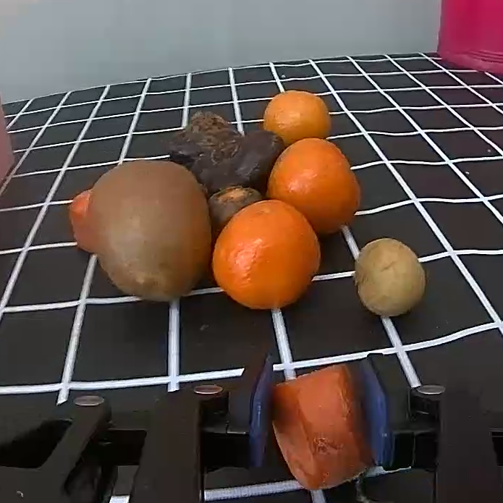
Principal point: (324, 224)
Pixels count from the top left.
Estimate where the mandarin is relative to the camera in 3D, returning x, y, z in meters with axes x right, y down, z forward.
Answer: (-0.019, 0.006, 0.190)
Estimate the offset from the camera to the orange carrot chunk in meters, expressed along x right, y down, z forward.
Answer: (0.001, 0.044, 0.118)
